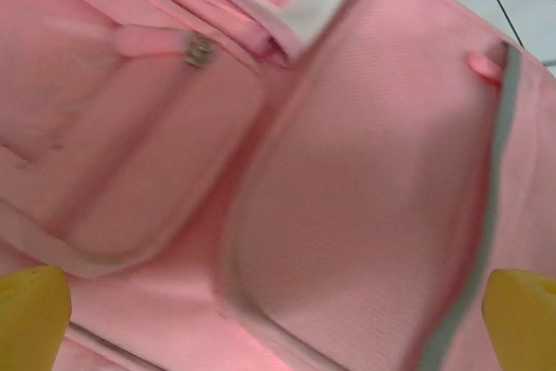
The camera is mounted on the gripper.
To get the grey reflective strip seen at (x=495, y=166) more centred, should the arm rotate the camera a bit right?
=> yes
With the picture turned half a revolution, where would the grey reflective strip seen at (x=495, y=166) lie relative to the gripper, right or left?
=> left
